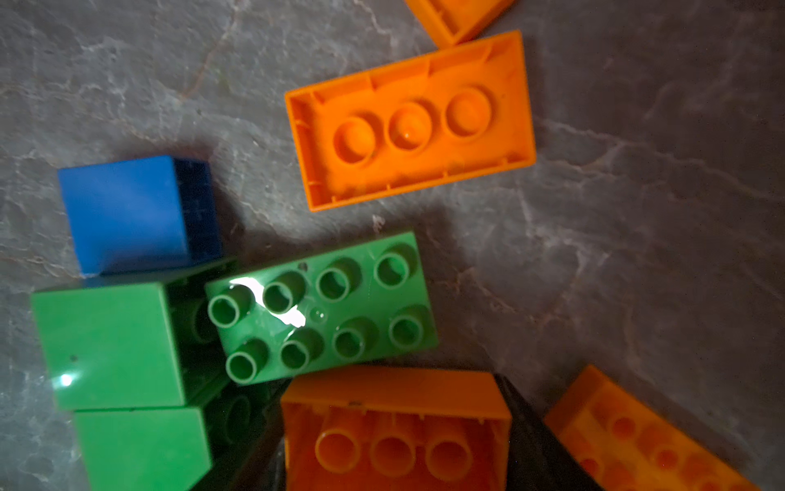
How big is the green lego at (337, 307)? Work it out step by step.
Physical span ≈ 6.2 cm
Edges: (219, 334), (426, 288)
Span in pixels = sqrt((426 - 219)^2 + (334 - 288)^2) = 212 px
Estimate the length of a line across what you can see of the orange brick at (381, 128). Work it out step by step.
Physical span ≈ 6.4 cm
Edges: (296, 147), (528, 97)
Span in pixels = sqrt((528 - 296)^2 + (147 - 97)^2) = 237 px
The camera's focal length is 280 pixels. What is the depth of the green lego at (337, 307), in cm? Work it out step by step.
Depth = focal length * physical span / span in pixels = 280 * 6.2 / 212 = 8.2 cm
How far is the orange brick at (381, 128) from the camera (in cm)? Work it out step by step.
Depth = focal length * physical span / span in pixels = 280 * 6.4 / 237 = 7.6 cm
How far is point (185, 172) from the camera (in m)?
0.086
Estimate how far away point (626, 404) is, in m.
0.085
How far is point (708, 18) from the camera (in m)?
0.078
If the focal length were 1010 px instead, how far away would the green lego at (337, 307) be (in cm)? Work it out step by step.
Depth = focal length * physical span / span in pixels = 1010 * 6.2 / 212 = 29.5 cm
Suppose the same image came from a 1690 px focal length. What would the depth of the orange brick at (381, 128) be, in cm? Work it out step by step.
Depth = focal length * physical span / span in pixels = 1690 * 6.4 / 237 = 45.6 cm
